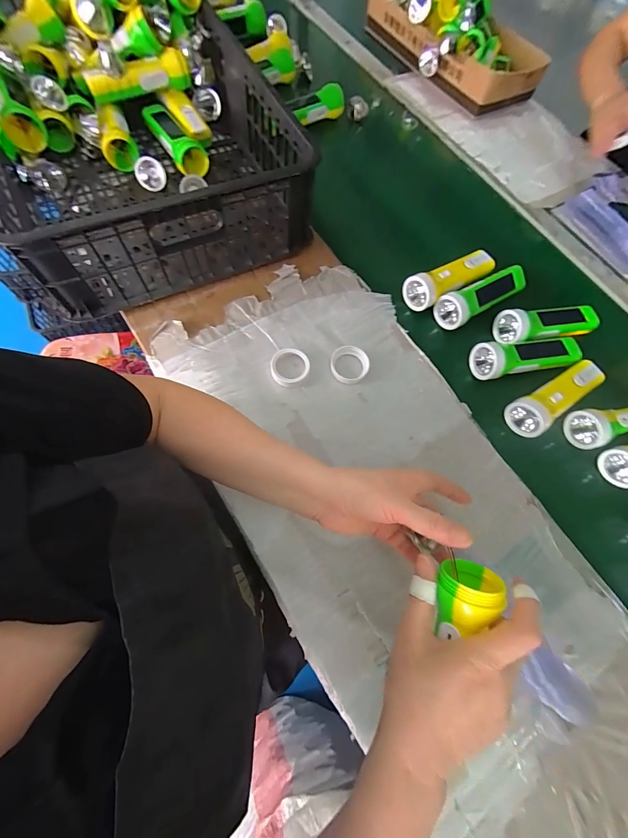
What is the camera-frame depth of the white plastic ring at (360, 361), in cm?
46.8
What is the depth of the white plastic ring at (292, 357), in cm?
45.8
